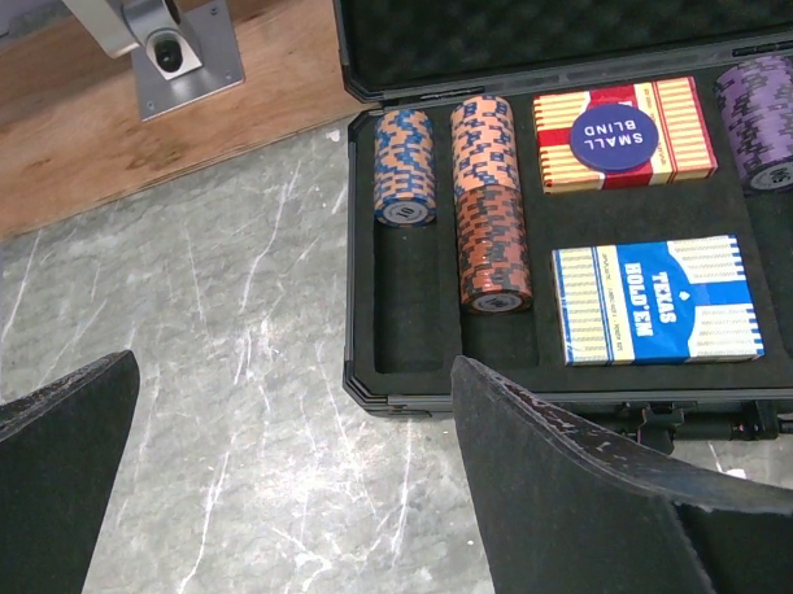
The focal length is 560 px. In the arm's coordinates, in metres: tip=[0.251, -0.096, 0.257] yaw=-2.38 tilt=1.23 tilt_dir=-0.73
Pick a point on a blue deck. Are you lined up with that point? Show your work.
Blue deck: pixel (659, 298)
Spot straight below the gripper: (391, 445)
Error right in the picture ≈ 0.151 m
Error up in the picture ≈ 0.065 m
Picture right, in the arm's axes = (cos(yaw), sin(yaw)) = (cos(-2.38), sin(-2.38)) = (-0.724, -0.690)
Picture up, in the arm's axes = (-sin(yaw), cos(yaw)) = (0.690, -0.724)
Move = error right × picture right + error up × picture up = 0.151 × (-0.724, -0.690) + 0.065 × (0.690, -0.724) = (-0.064, -0.151) m
Goal = tip + move = (0.251, -0.096) + (-0.064, -0.151) = (0.187, -0.247) m
Distance to move = √((-0.064)² + (-0.151)²) = 0.164 m
Lined up (within 0.02 m)? 0.164 ≥ 0.02, so no
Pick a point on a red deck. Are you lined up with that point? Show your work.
Red deck: pixel (675, 129)
Spot straight below the gripper: (391, 445)
Error right in the picture ≈ 0.179 m
Error up in the picture ≈ 0.169 m
Picture right, in the arm's axes = (cos(yaw), sin(yaw)) = (cos(-2.38), sin(-2.38)) = (-0.724, -0.690)
Picture up, in the arm's axes = (-sin(yaw), cos(yaw)) = (0.690, -0.724)
Move = error right × picture right + error up × picture up = 0.179 × (-0.724, -0.690) + 0.169 × (0.690, -0.724) = (-0.013, -0.246) m
Goal = tip + move = (0.251, -0.096) + (-0.013, -0.246) = (0.238, -0.342) m
Distance to move = √((-0.013)² + (-0.246)²) = 0.246 m
Lined up (within 0.02 m)? 0.246 ≥ 0.02, so no
